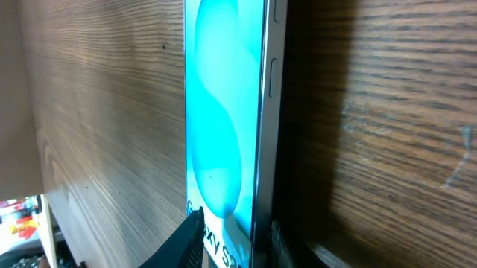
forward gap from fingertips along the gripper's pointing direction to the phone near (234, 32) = 0.016 m
